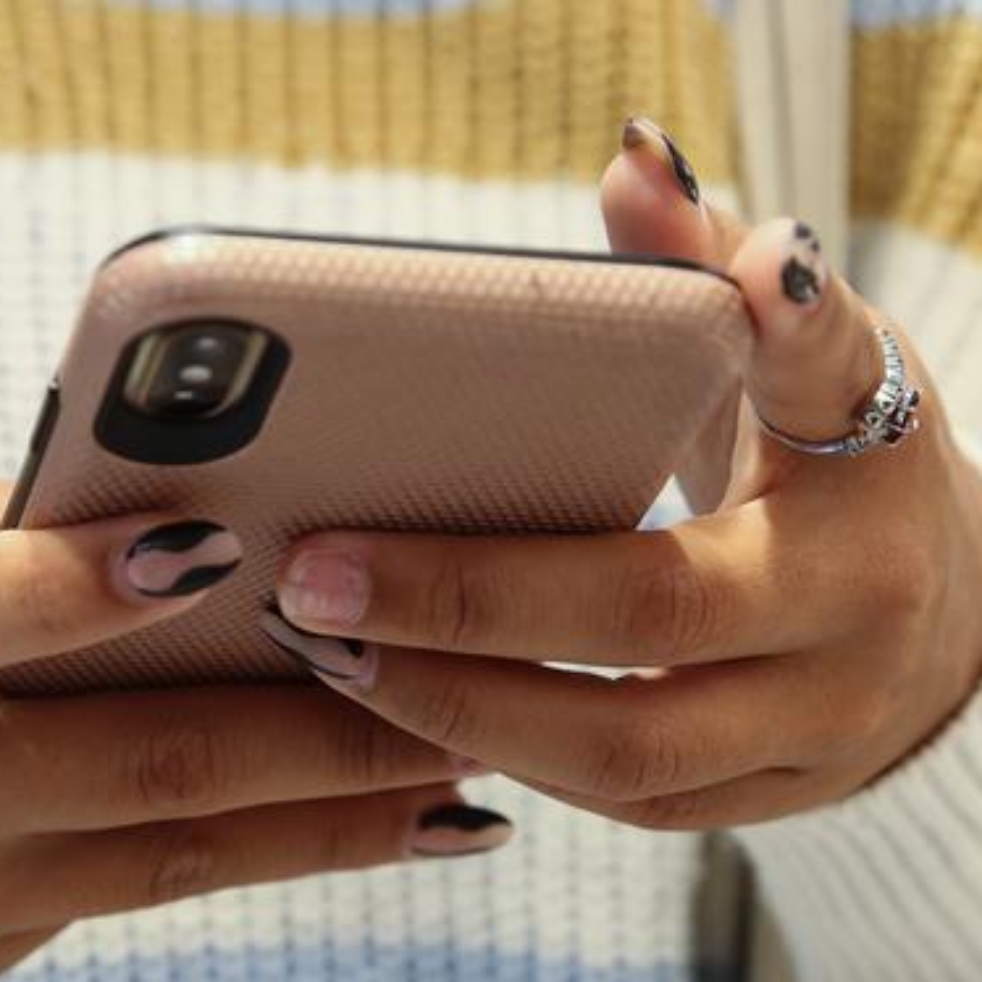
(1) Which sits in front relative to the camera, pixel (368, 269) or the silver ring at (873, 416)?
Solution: pixel (368, 269)
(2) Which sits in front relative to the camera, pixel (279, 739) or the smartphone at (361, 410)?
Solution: smartphone at (361, 410)
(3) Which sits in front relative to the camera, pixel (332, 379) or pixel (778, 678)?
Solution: pixel (332, 379)
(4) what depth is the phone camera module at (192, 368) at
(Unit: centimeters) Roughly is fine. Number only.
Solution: 32
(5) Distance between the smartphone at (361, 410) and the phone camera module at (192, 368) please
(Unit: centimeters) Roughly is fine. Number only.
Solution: 2
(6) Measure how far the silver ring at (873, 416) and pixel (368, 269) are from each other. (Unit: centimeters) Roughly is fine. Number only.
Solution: 8
